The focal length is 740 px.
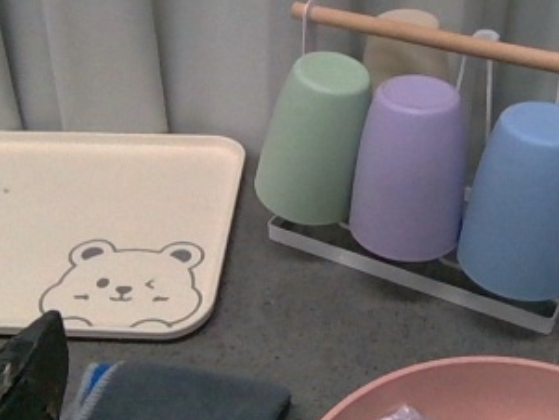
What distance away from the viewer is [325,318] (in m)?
0.525

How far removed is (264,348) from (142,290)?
107 millimetres

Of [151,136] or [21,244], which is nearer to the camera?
[21,244]

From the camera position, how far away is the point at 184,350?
0.502 metres

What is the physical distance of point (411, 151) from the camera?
1.476 ft

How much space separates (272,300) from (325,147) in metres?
0.124

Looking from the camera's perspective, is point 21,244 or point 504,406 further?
point 21,244

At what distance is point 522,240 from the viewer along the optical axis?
436 millimetres

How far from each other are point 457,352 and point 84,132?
1.385ft

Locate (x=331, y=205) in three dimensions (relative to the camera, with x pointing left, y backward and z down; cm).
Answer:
(-3.6, -51.7, -0.4)

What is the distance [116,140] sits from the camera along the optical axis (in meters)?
0.728

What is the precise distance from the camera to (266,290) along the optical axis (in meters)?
0.551

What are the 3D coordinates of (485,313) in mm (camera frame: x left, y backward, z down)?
(-145, -522, 72)

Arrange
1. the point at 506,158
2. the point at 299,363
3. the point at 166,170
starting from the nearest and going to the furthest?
1. the point at 506,158
2. the point at 299,363
3. the point at 166,170

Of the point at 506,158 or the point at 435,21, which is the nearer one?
the point at 506,158

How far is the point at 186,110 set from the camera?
729 mm

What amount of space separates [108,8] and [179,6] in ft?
0.206

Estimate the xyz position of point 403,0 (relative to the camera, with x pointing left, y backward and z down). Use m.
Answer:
(-0.109, -0.637, -0.183)

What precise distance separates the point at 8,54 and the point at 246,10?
239 mm

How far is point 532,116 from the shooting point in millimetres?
429

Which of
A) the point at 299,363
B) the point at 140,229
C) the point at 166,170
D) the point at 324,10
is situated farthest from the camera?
the point at 166,170

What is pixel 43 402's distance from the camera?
9.2 cm

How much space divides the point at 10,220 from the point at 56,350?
56.6 centimetres
